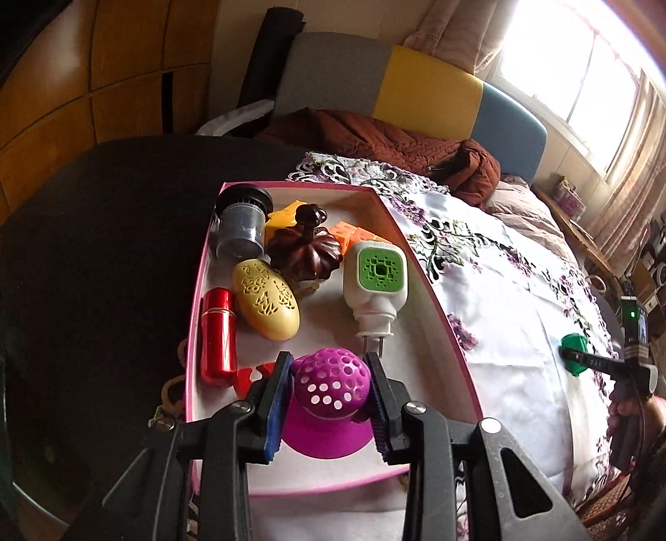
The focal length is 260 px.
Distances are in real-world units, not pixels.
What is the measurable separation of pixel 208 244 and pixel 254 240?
0.044 meters

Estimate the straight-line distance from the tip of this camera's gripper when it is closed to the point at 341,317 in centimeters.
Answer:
8.5

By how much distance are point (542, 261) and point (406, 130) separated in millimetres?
657

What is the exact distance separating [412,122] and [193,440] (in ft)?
3.404

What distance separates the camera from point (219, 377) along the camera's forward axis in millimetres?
144

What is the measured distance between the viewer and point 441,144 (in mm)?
675

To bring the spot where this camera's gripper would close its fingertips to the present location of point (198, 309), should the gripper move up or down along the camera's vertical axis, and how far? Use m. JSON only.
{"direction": "up", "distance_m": 0.021}

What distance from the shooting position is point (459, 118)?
714mm

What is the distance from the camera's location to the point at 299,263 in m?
0.201

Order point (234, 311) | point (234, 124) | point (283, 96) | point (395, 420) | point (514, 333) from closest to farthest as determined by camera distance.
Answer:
point (395, 420) → point (234, 311) → point (514, 333) → point (234, 124) → point (283, 96)

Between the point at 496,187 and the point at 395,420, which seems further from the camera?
the point at 496,187

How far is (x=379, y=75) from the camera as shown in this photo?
26.74 inches

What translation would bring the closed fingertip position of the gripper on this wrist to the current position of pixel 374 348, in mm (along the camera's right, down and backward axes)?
(38, 11, -68)

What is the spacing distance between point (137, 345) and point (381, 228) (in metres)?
0.278

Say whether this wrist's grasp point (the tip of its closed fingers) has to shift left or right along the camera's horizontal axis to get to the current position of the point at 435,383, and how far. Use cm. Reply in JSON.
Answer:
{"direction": "right", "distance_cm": 8.9}

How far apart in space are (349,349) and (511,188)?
88.5 cm

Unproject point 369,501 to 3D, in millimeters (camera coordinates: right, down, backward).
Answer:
(28, 138, -124)

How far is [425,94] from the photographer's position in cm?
68.9

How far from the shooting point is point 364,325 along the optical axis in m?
0.192

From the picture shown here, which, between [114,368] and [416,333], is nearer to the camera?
[114,368]

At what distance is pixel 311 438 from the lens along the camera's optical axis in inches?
4.14

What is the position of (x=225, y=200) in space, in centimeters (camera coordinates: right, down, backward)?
(-9.7, -8.6, -22.0)

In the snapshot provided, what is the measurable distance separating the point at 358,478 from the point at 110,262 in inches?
12.06

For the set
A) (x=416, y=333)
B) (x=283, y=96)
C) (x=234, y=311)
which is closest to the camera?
(x=234, y=311)

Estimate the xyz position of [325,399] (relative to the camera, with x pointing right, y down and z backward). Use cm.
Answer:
(-0.1, 4.1, -9.0)

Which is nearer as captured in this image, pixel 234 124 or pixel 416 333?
pixel 416 333

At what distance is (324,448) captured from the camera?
0.105 metres
